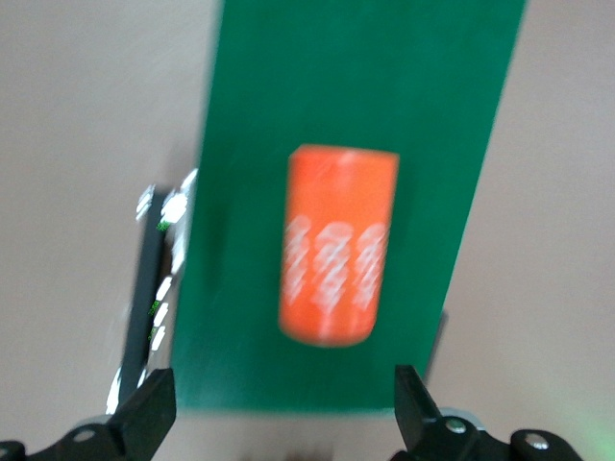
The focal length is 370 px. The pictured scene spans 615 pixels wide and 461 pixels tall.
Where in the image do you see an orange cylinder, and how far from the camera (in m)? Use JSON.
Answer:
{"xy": [336, 245], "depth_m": 0.169}

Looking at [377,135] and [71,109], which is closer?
[377,135]

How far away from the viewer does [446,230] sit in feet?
0.677

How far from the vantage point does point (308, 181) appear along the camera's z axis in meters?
0.169

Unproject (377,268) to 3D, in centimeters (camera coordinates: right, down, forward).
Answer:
(3.3, 1.7, 18.4)

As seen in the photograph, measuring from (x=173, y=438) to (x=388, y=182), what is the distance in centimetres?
25.2

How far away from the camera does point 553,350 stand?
1.106ft

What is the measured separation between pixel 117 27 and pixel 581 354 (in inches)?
17.84

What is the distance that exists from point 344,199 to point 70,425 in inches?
10.20

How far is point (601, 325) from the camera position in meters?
0.341

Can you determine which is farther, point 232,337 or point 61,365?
point 61,365

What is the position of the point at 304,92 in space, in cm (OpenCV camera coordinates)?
(-0.3, -6.8, 17.7)

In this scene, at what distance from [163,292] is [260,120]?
0.104m

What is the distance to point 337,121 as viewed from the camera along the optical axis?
0.183m

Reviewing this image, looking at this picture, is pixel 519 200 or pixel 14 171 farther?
pixel 519 200

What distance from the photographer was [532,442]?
9.5cm

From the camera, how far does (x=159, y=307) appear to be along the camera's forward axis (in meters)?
0.200

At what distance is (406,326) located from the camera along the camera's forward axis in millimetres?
217
